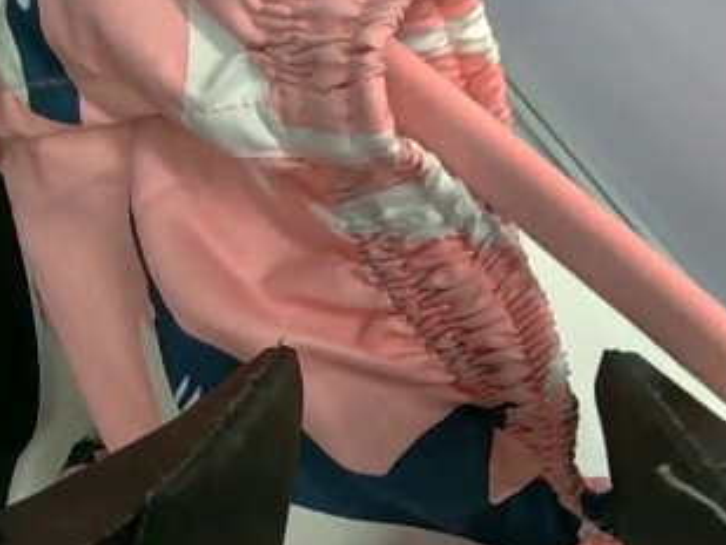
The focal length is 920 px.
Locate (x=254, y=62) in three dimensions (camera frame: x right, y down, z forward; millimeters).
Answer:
(-16, -32, 141)

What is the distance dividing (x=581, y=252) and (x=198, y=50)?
0.223 ft

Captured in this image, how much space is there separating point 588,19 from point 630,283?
528mm

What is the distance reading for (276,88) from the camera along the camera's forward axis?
139 millimetres

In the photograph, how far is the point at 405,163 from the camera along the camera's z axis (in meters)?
0.133

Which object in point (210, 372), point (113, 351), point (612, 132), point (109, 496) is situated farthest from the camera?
point (612, 132)

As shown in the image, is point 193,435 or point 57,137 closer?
point 193,435

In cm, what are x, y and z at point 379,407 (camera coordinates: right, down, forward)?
(0.3, 2.3, 15.7)

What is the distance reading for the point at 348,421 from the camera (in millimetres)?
160

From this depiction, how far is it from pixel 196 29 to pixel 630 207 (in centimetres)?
56.3

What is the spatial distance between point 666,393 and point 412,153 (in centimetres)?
4.9

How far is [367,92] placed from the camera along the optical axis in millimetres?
130

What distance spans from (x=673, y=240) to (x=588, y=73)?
135 mm

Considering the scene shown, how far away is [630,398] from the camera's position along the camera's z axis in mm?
128

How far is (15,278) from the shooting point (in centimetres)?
45.1

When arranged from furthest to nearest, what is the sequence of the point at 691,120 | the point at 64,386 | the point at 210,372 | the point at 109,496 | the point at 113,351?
the point at 691,120
the point at 64,386
the point at 113,351
the point at 210,372
the point at 109,496

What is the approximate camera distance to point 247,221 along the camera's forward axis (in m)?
0.162

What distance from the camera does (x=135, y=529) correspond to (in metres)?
0.081

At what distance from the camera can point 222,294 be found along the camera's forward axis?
0.536 feet

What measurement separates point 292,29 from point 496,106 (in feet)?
0.125

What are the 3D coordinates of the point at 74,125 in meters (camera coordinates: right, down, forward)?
(-0.053, -0.028, 0.177)

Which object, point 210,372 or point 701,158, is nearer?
point 210,372
